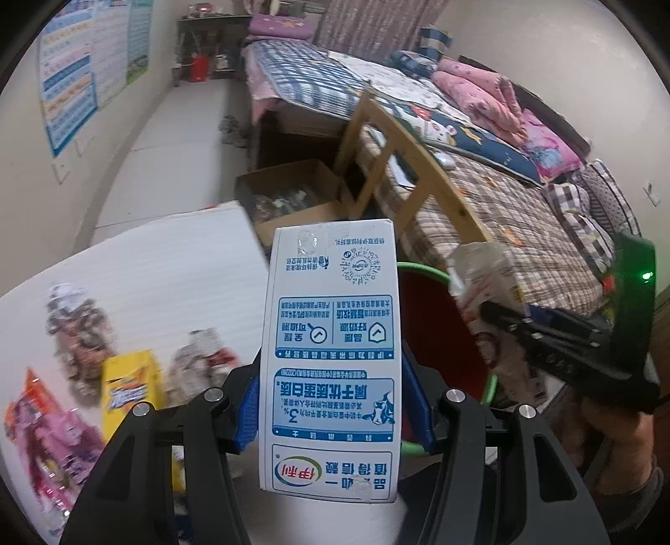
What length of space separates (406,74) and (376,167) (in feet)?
5.766

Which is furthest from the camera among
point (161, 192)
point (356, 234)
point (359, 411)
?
point (161, 192)

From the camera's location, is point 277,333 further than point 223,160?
No

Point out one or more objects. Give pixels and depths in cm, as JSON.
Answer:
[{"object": "yellow pack", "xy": [128, 385], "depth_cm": 15.8}, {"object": "blue-and-white milk carton", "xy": [330, 356], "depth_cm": 8.2}, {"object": "white table", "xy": [167, 268], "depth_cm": 27.0}]

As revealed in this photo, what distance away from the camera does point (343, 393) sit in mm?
76

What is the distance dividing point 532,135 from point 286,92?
1.765m

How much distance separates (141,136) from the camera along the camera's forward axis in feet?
3.398

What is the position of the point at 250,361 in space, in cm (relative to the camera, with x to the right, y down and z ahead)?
(-8.8, 8.0, 24.9)

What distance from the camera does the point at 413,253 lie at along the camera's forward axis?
52.9cm

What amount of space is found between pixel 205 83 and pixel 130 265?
2478mm

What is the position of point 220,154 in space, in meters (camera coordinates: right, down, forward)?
(-0.579, -0.648, 1.093)

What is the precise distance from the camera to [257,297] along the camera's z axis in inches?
11.37

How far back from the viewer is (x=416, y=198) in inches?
20.06

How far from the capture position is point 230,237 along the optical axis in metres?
0.319

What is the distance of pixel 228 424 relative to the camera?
6.3 cm

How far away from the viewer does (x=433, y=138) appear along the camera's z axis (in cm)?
83.9

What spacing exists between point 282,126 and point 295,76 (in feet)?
0.644

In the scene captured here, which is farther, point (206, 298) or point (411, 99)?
point (411, 99)
